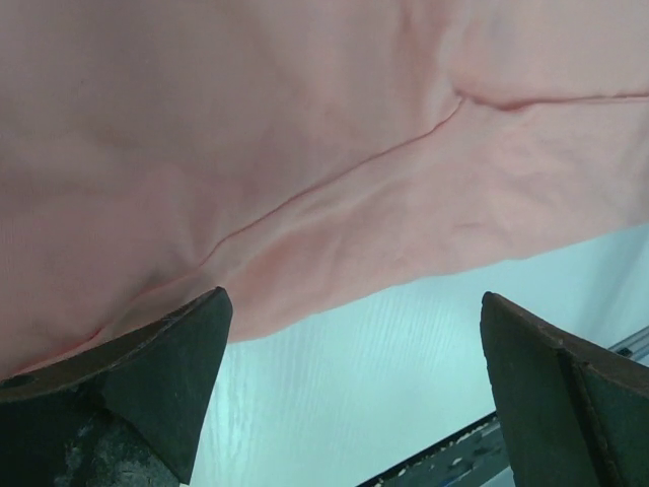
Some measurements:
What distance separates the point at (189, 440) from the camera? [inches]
4.5 inches
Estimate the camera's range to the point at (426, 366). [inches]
11.8 inches
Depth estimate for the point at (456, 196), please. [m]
0.232 meters
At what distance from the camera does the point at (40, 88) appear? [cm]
12.4 centimeters
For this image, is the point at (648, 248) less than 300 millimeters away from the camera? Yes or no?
no
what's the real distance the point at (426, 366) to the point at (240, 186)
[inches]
7.9 inches
